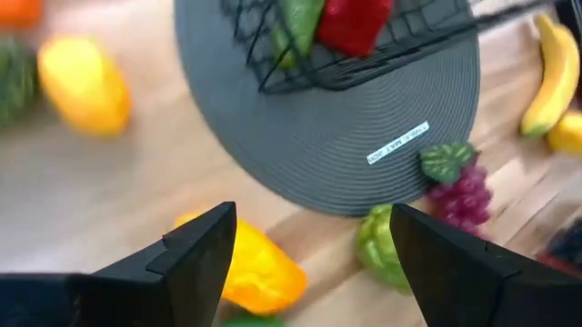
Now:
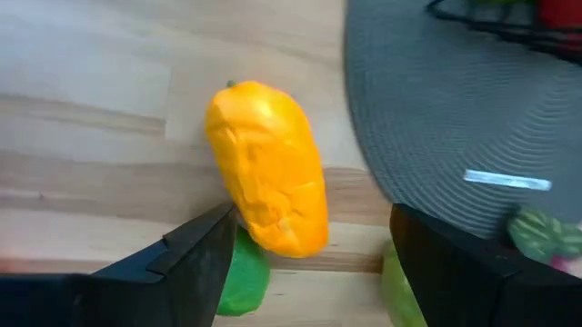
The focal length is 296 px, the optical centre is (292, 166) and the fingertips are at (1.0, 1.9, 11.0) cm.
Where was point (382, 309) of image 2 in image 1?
[389, 288]
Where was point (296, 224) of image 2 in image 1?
[272, 284]
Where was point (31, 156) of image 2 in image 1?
out of view
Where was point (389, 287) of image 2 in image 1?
[376, 271]
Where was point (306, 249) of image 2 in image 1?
[289, 293]
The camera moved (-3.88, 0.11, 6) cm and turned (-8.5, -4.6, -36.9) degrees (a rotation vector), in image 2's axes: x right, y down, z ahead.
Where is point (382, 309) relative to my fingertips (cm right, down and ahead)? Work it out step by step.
In image 1: (389, 288)
Lens distortion: small
Corrected for the turn = (389, 288) rotated by (8.5, 4.6, 36.9) degrees = (331, 282)
Shift in x = 331 - 382 = -51 px
Pixels from centre = 331 - 292 = 39 px
Depth = (focal length * move right - pixels from centre * move ahead) / shift = (296 * (-3.88) - 39 * 6) / (-51) = (-1148.48 - 234) / (-51) = -1382.48 / (-51) = 27.1 cm
Right of the camera ~ 8.3 cm
Down from the camera ~ 13.3 cm
Offset = (right, down, depth) - fingertips = (8.3, 13.3, 27.1) - (1.0, 1.9, 11.0) = (7.3, 11.4, 16.1) cm
Between the fingers? no
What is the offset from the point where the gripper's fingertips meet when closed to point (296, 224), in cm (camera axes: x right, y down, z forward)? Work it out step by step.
In image 1: (272, 284)
Lens distortion: small
Corrected for the turn = (272, 284) rotated by (8.5, 4.6, 36.9) degrees = (244, 211)
Shift in x = 244 - 296 = -52 px
Pixels from centre = 244 - 292 = -48 px
Depth = (focal length * move right - pixels from centre * move ahead) / shift = (296 * (-3.88) - (-48) * 6) / (-52) = (-1148.48 - (-288)) / (-52) = -860.48 / (-52) = 16.5 cm
Right of the camera = (x - centre x) * depth / focal length = (296 - 292) * 16.5 / 296 = 0.2 cm
Down from the camera = (y - centre y) * depth / focal length = (224 - 166) * 16.5 / 296 = 3.2 cm
Offset = (right, down, depth) - fingertips = (0.2, 3.2, 16.5) - (1.0, 1.9, 11.0) = (-0.8, 1.3, 5.5) cm
Between the fingers? no
